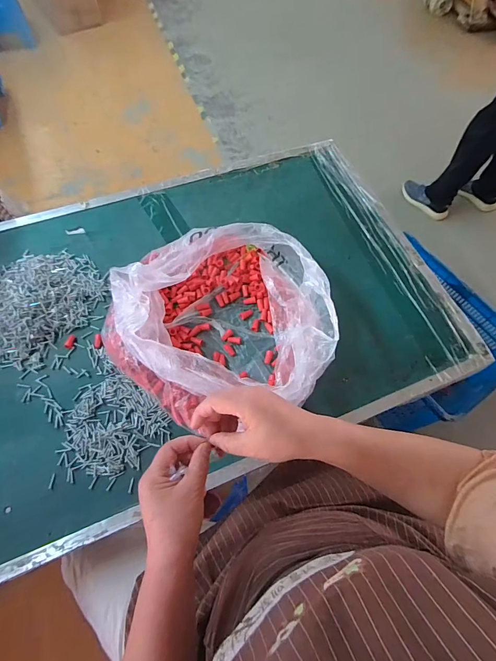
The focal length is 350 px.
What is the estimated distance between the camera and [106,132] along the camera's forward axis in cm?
195.3

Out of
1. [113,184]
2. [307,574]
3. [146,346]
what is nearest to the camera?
[307,574]

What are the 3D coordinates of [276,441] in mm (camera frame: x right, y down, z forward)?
(29, 111, 347)

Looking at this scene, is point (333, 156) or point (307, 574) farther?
point (333, 156)

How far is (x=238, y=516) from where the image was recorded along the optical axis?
51.4 cm

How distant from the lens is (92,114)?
202.4 centimetres

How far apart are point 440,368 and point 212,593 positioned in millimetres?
492

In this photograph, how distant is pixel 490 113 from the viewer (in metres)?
1.386

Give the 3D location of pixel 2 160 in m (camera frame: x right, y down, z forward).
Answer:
(-1.290, -0.893, 1.822)

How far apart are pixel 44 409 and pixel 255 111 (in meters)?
2.288

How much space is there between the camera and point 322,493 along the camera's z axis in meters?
0.537

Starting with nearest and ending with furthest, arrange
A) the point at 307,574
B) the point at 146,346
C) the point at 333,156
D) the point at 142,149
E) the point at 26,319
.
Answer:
the point at 307,574 < the point at 146,346 < the point at 26,319 < the point at 333,156 < the point at 142,149

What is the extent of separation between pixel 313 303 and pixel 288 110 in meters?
2.199

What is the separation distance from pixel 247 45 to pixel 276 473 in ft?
8.807

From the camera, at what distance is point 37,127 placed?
1.967 m

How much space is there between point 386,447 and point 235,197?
586 mm

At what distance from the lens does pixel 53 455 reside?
1.675 ft

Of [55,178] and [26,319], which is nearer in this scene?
[26,319]

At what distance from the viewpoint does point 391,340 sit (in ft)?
2.024

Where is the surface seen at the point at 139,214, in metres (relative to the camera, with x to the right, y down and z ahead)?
(-0.225, -0.239, 0.716)

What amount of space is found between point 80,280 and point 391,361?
57.5cm

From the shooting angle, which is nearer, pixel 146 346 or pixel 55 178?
pixel 146 346

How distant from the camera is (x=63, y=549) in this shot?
0.470 metres
